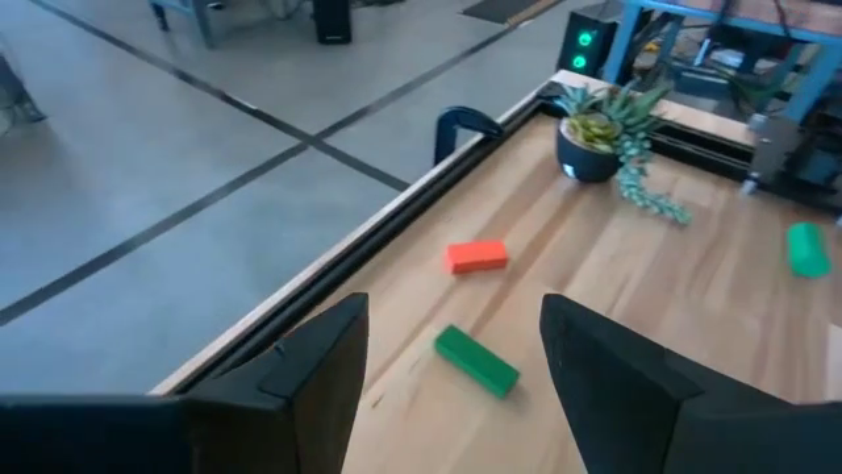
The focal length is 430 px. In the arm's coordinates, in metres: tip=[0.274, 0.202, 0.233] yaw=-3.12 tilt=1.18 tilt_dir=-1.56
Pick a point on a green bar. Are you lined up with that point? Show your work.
Green bar: at (461, 349)
Where the gripper would land if lowered vertically: below the image
Error right in the image: about 0.025 m
Error up in the image: about 0.141 m
Image right, in the arm's axes = (cos(yaw), sin(yaw)) = (cos(-3.12), sin(-3.12)) = (-1.000, -0.022)
Image up, in the arm's axes = (-sin(yaw), cos(yaw)) = (0.022, -1.000)
Move = error right * image right + error up * image up = 0.025 * (-1.000, -0.022) + 0.141 * (0.022, -1.000) = (-0.022, -0.142) m
Goal = tip + move = (0.274, 0.202) + (-0.022, -0.142) = (0.252, 0.060) m
Length of the move = sqrt((-0.022)^2 + (-0.142)^2) = 0.144 m
Lined up (within 0.02 m)? 0.144 >= 0.02, so no
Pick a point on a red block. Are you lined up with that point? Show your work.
Red block: at (475, 256)
Where the gripper would land if lowered vertically: below the image
Error right in the image: about 0.046 m
Error up in the image: about 0.251 m
Image right, in the arm's axes = (cos(yaw), sin(yaw)) = (cos(-3.12), sin(-3.12)) = (-1.000, -0.022)
Image up, in the arm's axes = (-sin(yaw), cos(yaw)) = (0.022, -1.000)
Move = error right * image right + error up * image up = 0.046 * (-1.000, -0.022) + 0.251 * (0.022, -1.000) = (-0.040, -0.252) m
Goal = tip + move = (0.274, 0.202) + (-0.040, -0.252) = (0.234, -0.050) m
Length of the move = sqrt((-0.040)^2 + (-0.252)^2) = 0.255 m
Lined up (within 0.02 m)? 0.255 >= 0.02, so no
